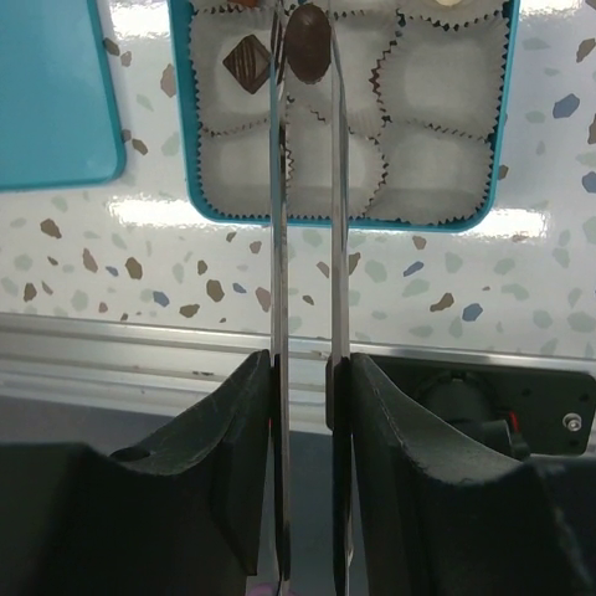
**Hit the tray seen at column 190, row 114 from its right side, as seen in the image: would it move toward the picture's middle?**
No.

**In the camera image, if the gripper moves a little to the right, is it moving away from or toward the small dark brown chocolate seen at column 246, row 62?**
Away from.

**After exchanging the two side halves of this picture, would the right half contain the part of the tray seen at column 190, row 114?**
Yes.

